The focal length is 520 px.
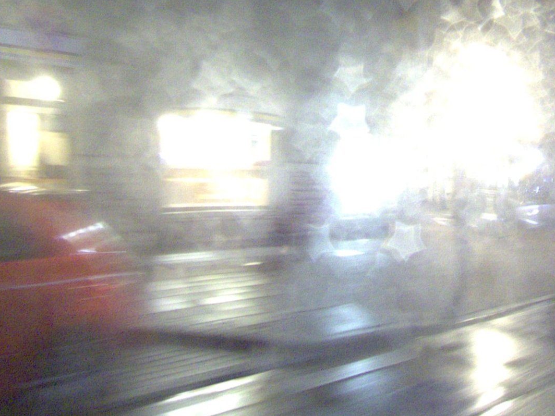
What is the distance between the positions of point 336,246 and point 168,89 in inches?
171

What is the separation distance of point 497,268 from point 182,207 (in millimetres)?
6044

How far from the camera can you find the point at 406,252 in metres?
9.65

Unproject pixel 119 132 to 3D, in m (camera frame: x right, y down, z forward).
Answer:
(-2.84, -1.32, 9.72)

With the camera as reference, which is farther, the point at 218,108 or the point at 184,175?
the point at 184,175

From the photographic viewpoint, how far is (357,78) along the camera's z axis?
476 inches

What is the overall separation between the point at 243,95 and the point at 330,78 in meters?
2.90

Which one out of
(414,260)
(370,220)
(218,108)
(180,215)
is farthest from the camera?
(370,220)

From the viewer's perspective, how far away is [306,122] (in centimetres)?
1150

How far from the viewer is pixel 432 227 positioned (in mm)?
14262

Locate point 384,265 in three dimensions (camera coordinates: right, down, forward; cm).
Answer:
(172, 88, 820)

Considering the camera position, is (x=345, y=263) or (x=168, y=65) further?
(x=168, y=65)

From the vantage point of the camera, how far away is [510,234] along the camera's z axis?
13243 millimetres

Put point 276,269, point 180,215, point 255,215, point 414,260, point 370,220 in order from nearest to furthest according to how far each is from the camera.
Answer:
1. point 276,269
2. point 414,260
3. point 180,215
4. point 255,215
5. point 370,220

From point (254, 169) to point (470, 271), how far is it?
533 centimetres

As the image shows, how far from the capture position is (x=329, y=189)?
38.8 ft

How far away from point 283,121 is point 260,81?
1.34 metres

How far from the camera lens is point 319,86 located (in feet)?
38.1

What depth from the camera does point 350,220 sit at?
12.0 metres

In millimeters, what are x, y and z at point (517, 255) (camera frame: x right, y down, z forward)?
(4607, 886, 9558)

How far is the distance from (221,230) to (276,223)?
1241 mm

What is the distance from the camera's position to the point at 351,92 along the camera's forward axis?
12001 millimetres

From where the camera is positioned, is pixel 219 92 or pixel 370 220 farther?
pixel 370 220
